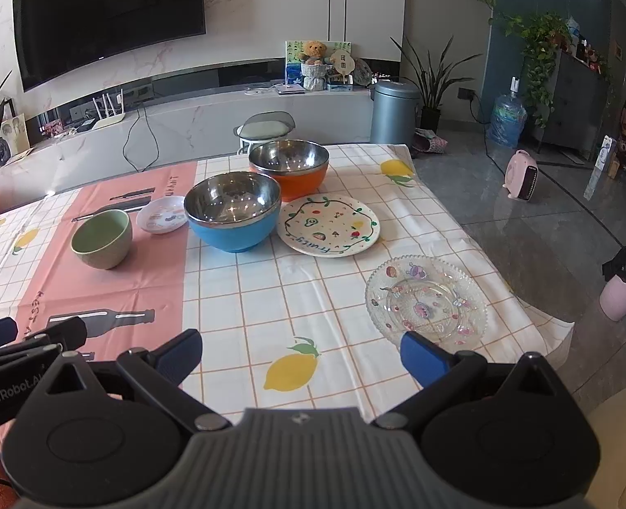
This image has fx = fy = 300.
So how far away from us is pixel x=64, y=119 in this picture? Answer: roughly 133.4 centimeters
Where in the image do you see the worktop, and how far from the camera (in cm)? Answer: x=242, y=295, 35.1 centimeters
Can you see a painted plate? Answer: yes
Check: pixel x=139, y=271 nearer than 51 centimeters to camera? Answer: yes
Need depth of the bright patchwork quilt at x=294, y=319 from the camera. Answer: bright patchwork quilt not visible
